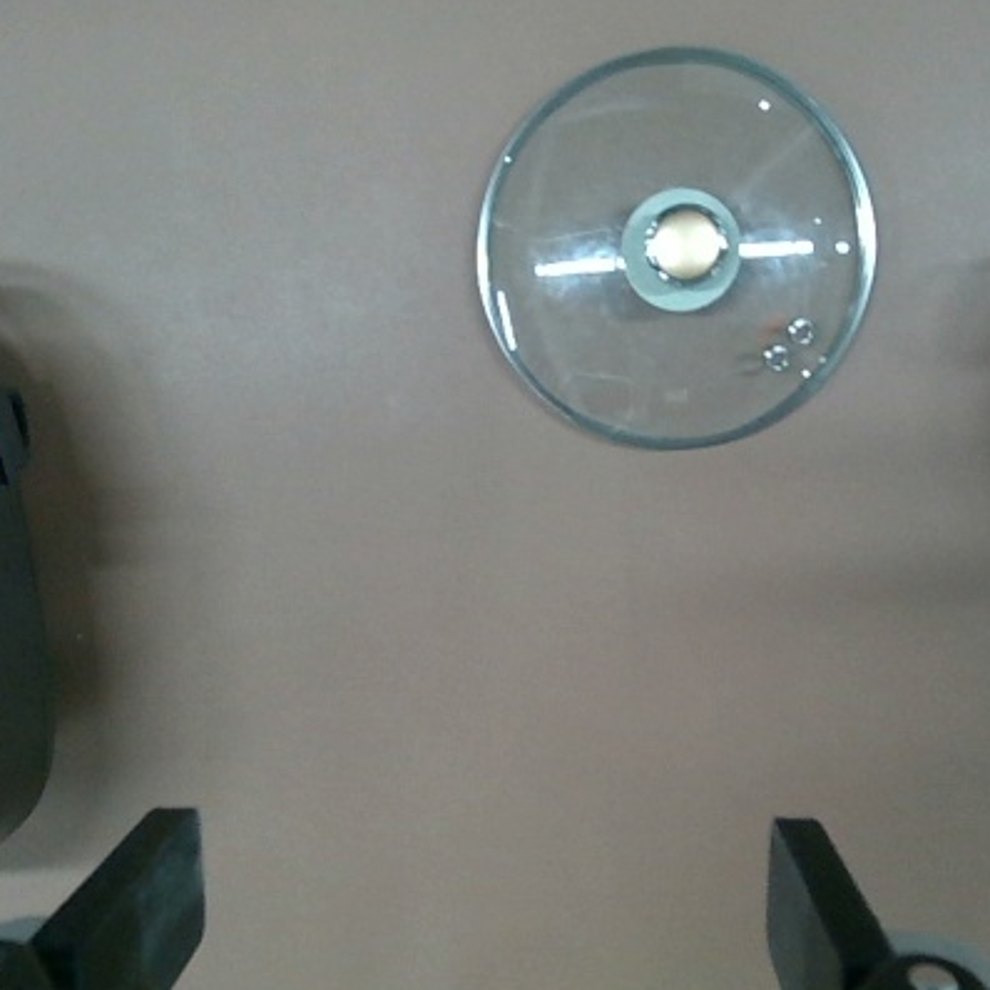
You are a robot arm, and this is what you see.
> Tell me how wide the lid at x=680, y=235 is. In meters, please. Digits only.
0.240
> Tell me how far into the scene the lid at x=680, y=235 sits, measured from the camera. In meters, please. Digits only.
0.548
